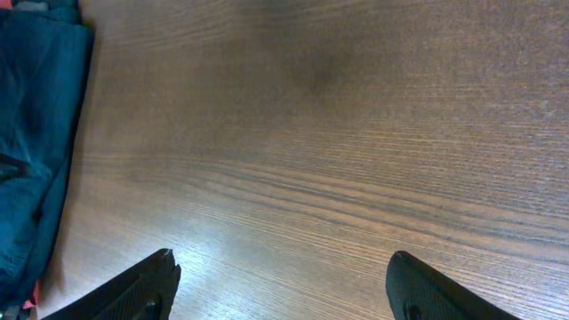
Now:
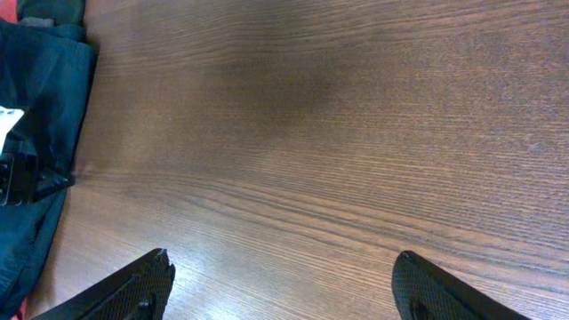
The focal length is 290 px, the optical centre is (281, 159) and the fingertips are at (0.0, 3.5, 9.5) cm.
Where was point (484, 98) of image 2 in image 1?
[497, 64]
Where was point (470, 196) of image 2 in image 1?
[481, 169]
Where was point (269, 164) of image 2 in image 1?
[272, 144]
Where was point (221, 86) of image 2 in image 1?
[221, 65]
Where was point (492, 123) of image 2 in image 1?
[506, 91]
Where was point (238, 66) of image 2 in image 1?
[238, 43]
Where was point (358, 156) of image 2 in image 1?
[364, 132]
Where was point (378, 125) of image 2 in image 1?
[384, 98]
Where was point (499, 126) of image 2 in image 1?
[513, 94]
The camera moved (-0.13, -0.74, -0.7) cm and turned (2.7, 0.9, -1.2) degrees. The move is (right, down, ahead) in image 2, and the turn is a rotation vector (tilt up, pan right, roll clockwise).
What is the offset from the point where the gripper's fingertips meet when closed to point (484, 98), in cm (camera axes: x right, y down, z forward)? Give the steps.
Same point in image 1: (497, 64)
Lens distortion: small
With the camera's turn undone = (497, 64) rotated by (-2.7, -0.9, 1.2) degrees = (489, 84)
Shift in y = 84 - 98 = -14 px
Pixels from centre = 84 - 159 = -75 px
Depth = (focal length · move down - pixels from centre · move ahead) / shift = (290 · (-0.74) - (-75) · (-0.7)) / (-14) = (-214.6 - 52.5) / (-14) = -267.1 / (-14) = 19.1 cm
Right of the camera ≈ 13.5 cm
Down from the camera ≈ -4.1 cm
Offset = (right, down, depth) - fingertips = (13.5, -4.1, 19.1) - (0.0, 3.5, 9.5) = (13.5, -7.6, 9.6) cm
Between the fingers? no
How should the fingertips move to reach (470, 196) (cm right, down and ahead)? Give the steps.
Same point in image 1: (481, 169)
Lens distortion: small
With the camera's turn undone = (481, 169) rotated by (-2.7, -0.9, 1.2) degrees = (475, 187)
Shift in y = 187 - 196 = -9 px, too small to triangulate
Depth ≈ 19.8 cm
Right of the camera ≈ 13.1 cm
Down from the camera ≈ 2.6 cm
Offset = (right, down, depth) - fingertips = (13.1, 2.6, 19.8) - (0.0, 3.5, 9.5) = (13.1, -0.9, 10.3) cm
Between the fingers? no
